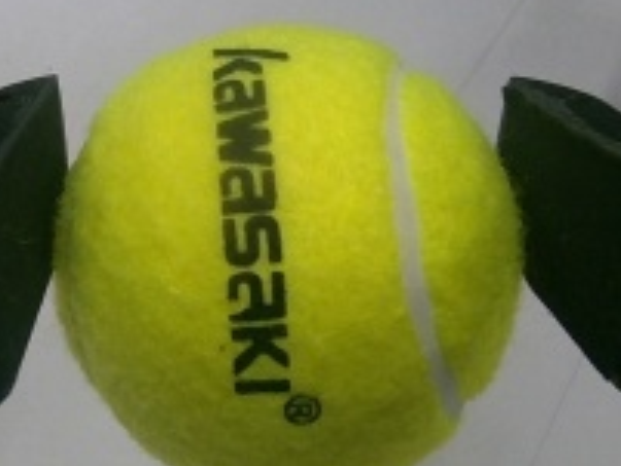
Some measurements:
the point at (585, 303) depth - 9 cm
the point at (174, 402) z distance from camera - 7 cm
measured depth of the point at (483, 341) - 8 cm
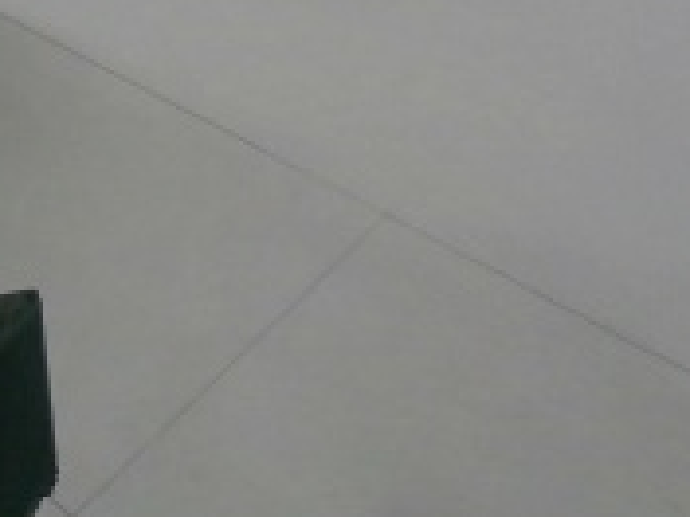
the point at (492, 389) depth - 16 cm
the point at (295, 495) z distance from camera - 15 cm
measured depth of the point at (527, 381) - 16 cm
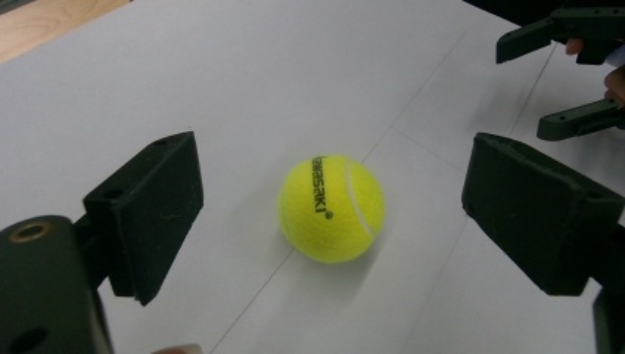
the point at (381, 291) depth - 21 cm
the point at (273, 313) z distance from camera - 20 cm
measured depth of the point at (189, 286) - 20 cm
